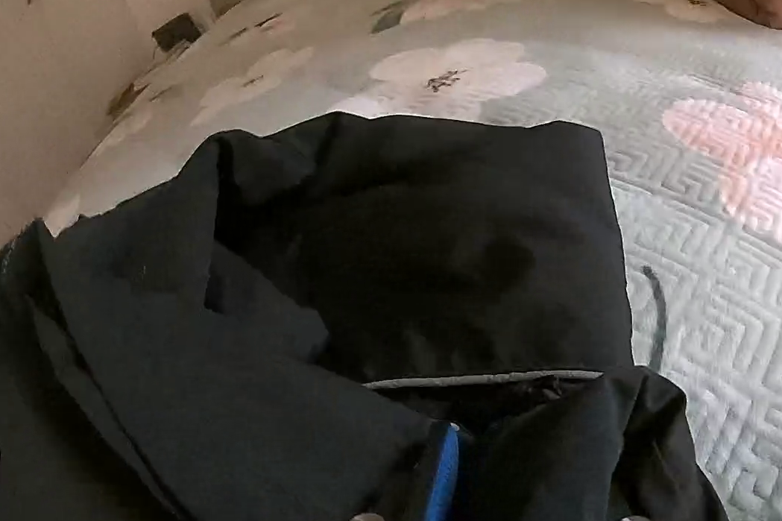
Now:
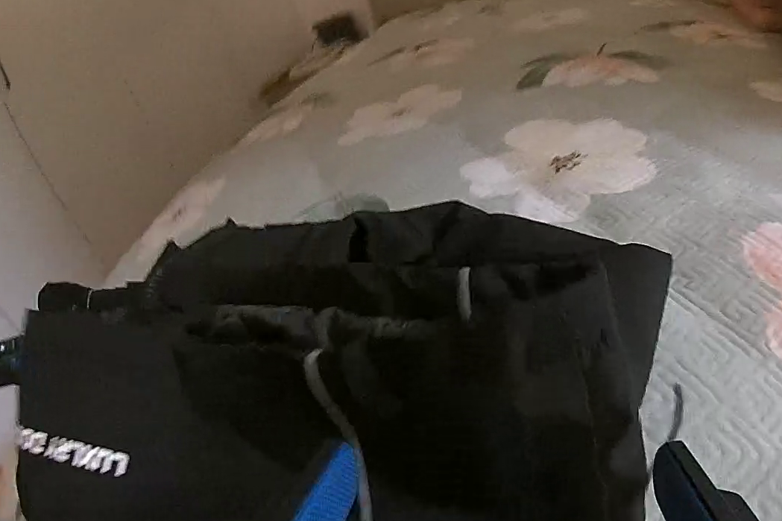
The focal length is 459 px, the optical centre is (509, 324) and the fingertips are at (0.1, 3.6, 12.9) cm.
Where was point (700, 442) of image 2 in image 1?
[696, 322]
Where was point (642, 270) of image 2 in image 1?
[570, 143]
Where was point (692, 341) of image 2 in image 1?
[645, 220]
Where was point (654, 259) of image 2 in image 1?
[580, 133]
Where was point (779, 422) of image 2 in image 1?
[769, 286]
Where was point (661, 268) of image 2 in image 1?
[591, 141]
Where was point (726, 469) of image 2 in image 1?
[734, 348]
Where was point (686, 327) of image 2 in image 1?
[632, 207]
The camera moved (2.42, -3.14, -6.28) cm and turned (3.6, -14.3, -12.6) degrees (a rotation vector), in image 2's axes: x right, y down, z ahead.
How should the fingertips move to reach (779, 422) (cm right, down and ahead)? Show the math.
In image 1: (769, 286)
Lens distortion: significant, but it mostly cancels in the depth
Without the rotation = (769, 286) rotated by (-3.6, 14.3, 12.6) degrees = (948, 394)
Disparity in x = 948 − 779 = 169 px
Pixels from centre = 948 − 509 = 439 px
Depth = (focal length × move right − pixels from centre × move ahead) / disparity = (459 × 2.42 − 439 × (-6.28)) / 169 = (1110.78 − (-2756.92)) / 169 = 3867.7 / 169 = 22.9 cm
Right of the camera ≈ 15.7 cm
Down from the camera ≈ 5.8 cm
Offset = (right, down, depth) − fingertips = (15.7, 5.8, 22.9) − (0.1, 3.6, 12.9) = (15.6, 2.2, 10.0) cm
Is that point where the fingertips would close? no
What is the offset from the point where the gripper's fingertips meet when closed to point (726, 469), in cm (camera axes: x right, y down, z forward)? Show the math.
In image 1: (734, 348)
Lens distortion: significant, but it mostly cancels in the depth
Without the rotation = (734, 348) rotated by (-3.6, 14.3, 12.6) degrees = (885, 456)
Disparity in x = 885 − 726 = 159 px
Pixels from centre = 885 − 509 = 376 px
Depth = (focal length × move right − pixels from centre × move ahead) / disparity = (459 × 2.42 − 376 × (-6.28)) / 159 = (1110.78 − (-2361.28)) / 159 = 3472.06 / 159 = 21.8 cm
Right of the camera ≈ 11.7 cm
Down from the camera ≈ 7.8 cm
Offset = (right, down, depth) − fingertips = (11.7, 7.8, 21.8) − (0.1, 3.6, 12.9) = (11.6, 4.2, 8.9) cm
Is that point where the fingertips would close? no
